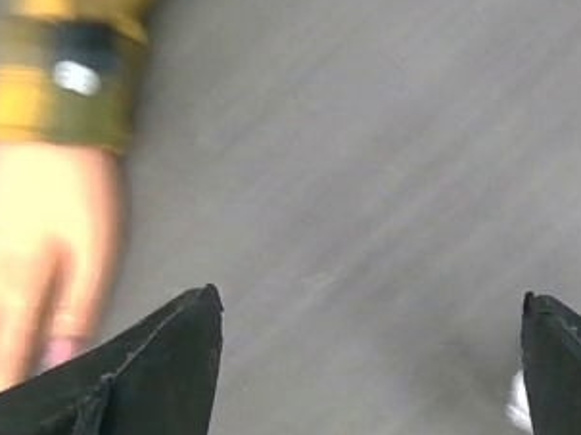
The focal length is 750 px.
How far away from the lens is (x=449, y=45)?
32.7 cm

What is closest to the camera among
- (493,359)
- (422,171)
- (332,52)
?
(493,359)

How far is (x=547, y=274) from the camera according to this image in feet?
0.973

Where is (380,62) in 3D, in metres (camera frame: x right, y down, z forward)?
(0.041, -0.070, 0.336)

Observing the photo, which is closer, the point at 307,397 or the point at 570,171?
the point at 570,171

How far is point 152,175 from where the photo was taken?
1.205ft

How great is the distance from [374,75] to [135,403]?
25.7 cm

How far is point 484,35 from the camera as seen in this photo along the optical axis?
0.322 meters

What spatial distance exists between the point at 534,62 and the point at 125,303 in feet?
0.705

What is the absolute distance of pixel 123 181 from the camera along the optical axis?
0.372 m

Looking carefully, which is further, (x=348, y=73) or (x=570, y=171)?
(x=348, y=73)

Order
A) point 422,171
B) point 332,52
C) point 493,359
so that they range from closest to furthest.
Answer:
point 493,359, point 422,171, point 332,52

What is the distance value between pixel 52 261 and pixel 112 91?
0.264ft

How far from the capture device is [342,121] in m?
0.338

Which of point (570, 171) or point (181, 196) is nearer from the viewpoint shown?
point (570, 171)

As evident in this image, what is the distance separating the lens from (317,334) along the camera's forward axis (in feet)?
1.071

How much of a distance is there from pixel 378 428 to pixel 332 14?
18.7cm

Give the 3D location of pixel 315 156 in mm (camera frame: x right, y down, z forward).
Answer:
(12, -28, 340)

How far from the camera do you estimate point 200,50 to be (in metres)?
0.370

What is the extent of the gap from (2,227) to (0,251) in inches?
0.44

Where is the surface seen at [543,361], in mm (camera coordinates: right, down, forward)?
(43, 25, 125)

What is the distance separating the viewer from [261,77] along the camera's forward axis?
0.356 metres

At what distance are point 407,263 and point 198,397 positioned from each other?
0.192 meters
